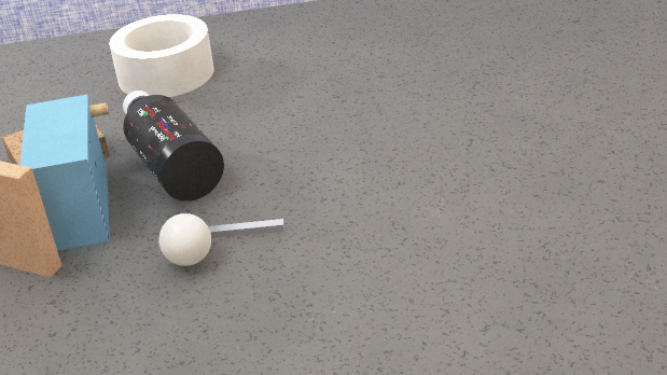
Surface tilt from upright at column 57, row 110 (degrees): 90°
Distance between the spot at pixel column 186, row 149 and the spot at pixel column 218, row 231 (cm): 8.0 cm
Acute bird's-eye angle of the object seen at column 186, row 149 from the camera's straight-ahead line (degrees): 26°
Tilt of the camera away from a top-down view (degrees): 56°
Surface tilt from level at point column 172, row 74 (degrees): 90°
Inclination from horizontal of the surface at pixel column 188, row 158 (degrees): 90°
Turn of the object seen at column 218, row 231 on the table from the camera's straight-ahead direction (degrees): 89°
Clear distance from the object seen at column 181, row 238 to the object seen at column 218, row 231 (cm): 1.0 cm
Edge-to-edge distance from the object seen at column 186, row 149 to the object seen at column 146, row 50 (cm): 5.8 cm
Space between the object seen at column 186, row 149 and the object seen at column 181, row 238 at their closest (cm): 5.9 cm
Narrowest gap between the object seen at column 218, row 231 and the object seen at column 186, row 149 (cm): 4.4 cm
